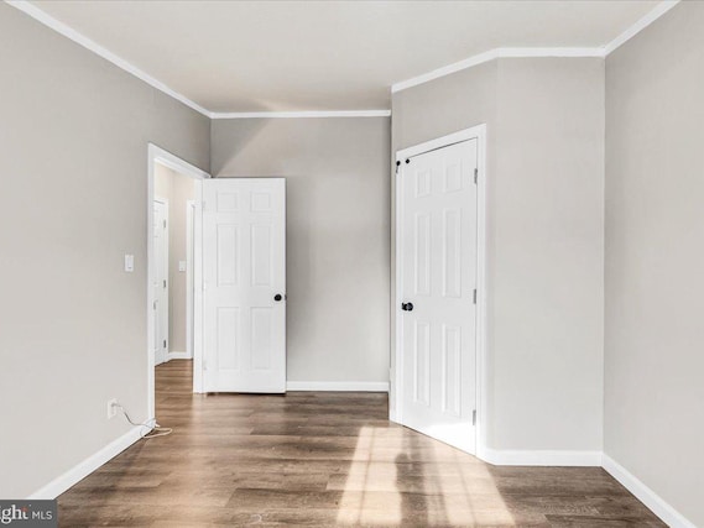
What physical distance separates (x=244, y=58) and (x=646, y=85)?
248 cm

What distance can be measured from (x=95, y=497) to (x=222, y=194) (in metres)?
2.67

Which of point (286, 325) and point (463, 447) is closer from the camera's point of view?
point (463, 447)

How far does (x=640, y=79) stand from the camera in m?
2.45

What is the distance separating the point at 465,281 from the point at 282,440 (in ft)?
5.60

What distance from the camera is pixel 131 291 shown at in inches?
127

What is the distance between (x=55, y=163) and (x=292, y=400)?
2.67 m

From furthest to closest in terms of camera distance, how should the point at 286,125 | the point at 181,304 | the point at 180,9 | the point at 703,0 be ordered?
the point at 181,304
the point at 286,125
the point at 180,9
the point at 703,0

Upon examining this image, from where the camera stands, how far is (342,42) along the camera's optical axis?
9.44 feet

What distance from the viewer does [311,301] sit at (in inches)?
175

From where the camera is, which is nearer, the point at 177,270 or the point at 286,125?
the point at 286,125

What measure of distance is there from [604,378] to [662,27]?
6.54 ft

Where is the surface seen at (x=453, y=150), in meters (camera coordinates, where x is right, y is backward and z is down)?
(0.70, -3.12, -0.78)

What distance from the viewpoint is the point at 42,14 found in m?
2.50

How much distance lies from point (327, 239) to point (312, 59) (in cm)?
172

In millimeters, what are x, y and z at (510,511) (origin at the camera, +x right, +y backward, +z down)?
(811, -2303, 1265)

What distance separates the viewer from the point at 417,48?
2930 millimetres

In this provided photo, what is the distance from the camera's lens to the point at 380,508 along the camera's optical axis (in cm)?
235

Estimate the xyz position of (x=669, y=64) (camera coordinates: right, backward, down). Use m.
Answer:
(1.59, -2.22, -1.00)

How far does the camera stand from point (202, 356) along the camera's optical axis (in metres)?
4.39

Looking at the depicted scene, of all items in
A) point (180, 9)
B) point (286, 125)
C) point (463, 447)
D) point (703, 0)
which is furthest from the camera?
point (286, 125)

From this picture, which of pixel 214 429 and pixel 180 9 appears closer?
pixel 180 9

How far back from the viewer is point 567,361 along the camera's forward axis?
280cm
